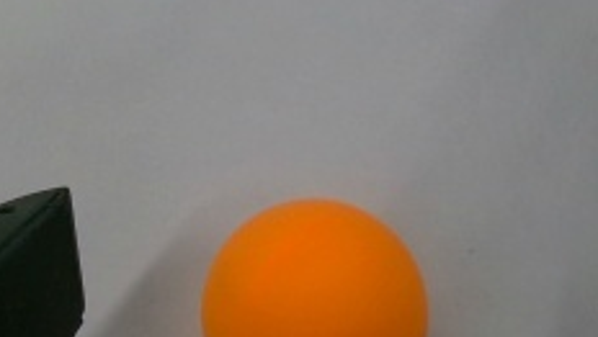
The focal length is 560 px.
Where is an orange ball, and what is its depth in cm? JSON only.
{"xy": [315, 302], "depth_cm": 8.6}
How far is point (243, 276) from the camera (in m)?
0.091
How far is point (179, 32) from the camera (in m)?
0.160
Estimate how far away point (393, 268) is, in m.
0.091
